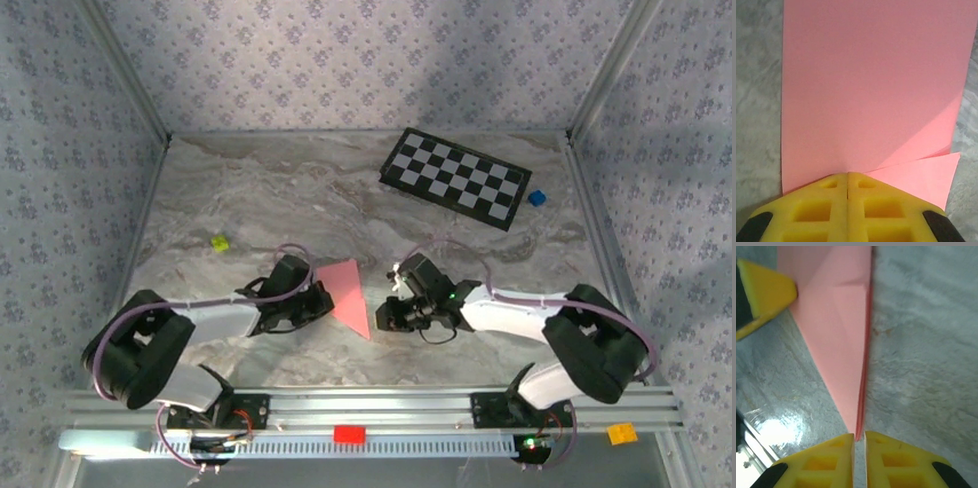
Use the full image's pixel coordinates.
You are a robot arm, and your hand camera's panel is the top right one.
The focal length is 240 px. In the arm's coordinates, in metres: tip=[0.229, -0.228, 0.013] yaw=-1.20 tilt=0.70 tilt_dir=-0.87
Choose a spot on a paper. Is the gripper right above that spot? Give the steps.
Paper: pixel (875, 59)
Going straight down, the gripper lands at: (842, 184)
Error right in the image ≈ 0.014 m
Error up in the image ≈ 0.048 m
Image right, in the arm's axes = (cos(yaw), sin(yaw)) = (cos(-1.20), sin(-1.20)) = (0.362, -0.932)
Image up, in the arm's axes = (-sin(yaw), cos(yaw)) = (0.932, 0.362)
Move = error right × image right + error up × image up = 0.014 × (0.362, -0.932) + 0.048 × (0.932, 0.362) = (0.050, 0.004) m
Target = tip + move = (0.229, -0.228) + (0.050, 0.004) = (0.279, -0.224) m
Distance to move = √(0.050² + 0.004²) = 0.050 m
Lined up (within 0.02 m)? 0.050 ≥ 0.02, so no
